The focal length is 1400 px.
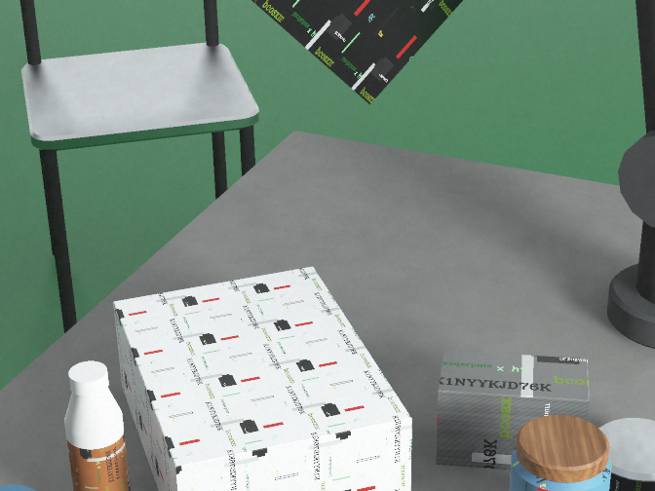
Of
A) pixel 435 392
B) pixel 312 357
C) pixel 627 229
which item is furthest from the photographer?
pixel 627 229

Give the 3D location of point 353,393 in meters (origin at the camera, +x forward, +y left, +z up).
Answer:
(1.141, -0.021, -0.120)

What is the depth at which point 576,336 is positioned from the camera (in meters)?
1.386

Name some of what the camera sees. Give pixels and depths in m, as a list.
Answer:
- can [641, 454]: 1.163 m
- box [501, 402]: 1.171 m
- jar [560, 456]: 1.047 m
- bottle [95, 432]: 1.090 m

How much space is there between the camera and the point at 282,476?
1.096m

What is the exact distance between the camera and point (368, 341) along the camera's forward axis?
1385 mm

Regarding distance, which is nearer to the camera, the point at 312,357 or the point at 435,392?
the point at 312,357

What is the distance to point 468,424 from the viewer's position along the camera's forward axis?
3.890ft

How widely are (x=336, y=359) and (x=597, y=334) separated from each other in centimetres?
32.9

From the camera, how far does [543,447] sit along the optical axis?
3.468ft

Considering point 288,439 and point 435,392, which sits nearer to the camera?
point 288,439

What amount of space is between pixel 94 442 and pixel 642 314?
1.832 ft

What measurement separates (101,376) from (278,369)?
0.528ft

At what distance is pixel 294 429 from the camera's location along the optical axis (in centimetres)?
109.9

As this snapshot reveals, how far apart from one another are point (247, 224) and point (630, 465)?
60.2cm

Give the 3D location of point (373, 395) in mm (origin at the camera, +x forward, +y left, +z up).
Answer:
(1138, -37, -121)

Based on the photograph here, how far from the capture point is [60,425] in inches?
49.99

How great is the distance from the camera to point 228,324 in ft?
4.055
